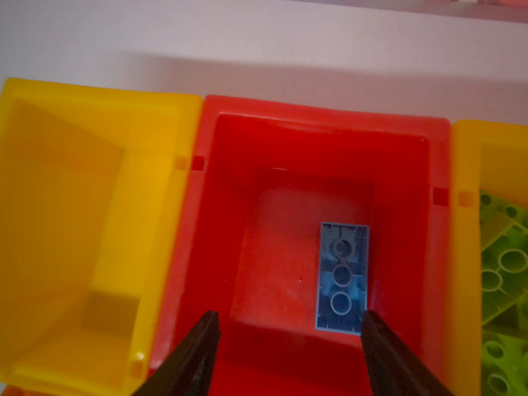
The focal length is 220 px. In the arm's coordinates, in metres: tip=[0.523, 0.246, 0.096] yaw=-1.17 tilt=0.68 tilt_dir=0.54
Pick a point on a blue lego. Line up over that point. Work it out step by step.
Blue lego: pixel (342, 278)
Where the gripper would land: (295, 290)
Offset right in the picture ≈ 0.033 m
Offset up in the picture ≈ 0.010 m
Picture right, in the arm's axes = (cos(yaw), sin(yaw)) = (cos(-1.17), sin(-1.17)) = (0.390, -0.921)
Picture up, in the arm's axes = (-sin(yaw), cos(yaw)) = (0.921, 0.390)
Move = offset right * picture right + offset up * picture up = 0.033 * (0.390, -0.921) + 0.010 * (0.921, 0.390) = (0.022, -0.026) m
Target = tip + move = (0.523, 0.246) + (0.022, -0.026) = (0.545, 0.220) m
Length of the move = sqrt(0.022^2 + (-0.026)^2) = 0.034 m
Lined up before the move (within 0.02 m)? 0.034 >= 0.02, so no
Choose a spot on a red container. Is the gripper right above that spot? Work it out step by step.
Red container: pixel (324, 114)
Where the gripper would land: (295, 290)
Offset right in the picture ≈ 0.020 m
Offset up in the picture ≈ 0.088 m
Picture right, in the arm's axes = (cos(yaw), sin(yaw)) = (cos(-1.17), sin(-1.17)) = (0.390, -0.921)
Picture up, in the arm's axes = (-sin(yaw), cos(yaw)) = (0.921, 0.390)
Move = offset right * picture right + offset up * picture up = 0.020 * (0.390, -0.921) + 0.088 * (0.921, 0.390) = (0.089, 0.016) m
Target = tip + move = (0.523, 0.246) + (0.089, 0.016) = (0.612, 0.262) m
Length of the move = sqrt(0.089^2 + 0.016^2) = 0.090 m
Lined up (within 0.02 m)? 0.090 >= 0.02, so no
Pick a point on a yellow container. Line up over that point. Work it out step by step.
Yellow container: pixel (85, 93)
Where the gripper would land: (295, 290)
Offset right in the picture ≈ -0.111 m
Offset up in the picture ≈ 0.108 m
Picture right, in the arm's axes = (cos(yaw), sin(yaw)) = (cos(-1.17), sin(-1.17)) = (0.390, -0.921)
Picture up, in the arm's axes = (-sin(yaw), cos(yaw)) = (0.921, 0.390)
Move = offset right * picture right + offset up * picture up = -0.111 * (0.390, -0.921) + 0.108 * (0.921, 0.390) = (0.056, 0.144) m
Target = tip + move = (0.523, 0.246) + (0.056, 0.144) = (0.579, 0.390) m
Length of the move = sqrt(0.056^2 + 0.144^2) = 0.155 m
Lined up before the move (within 0.02 m)? 0.155 >= 0.02, so no
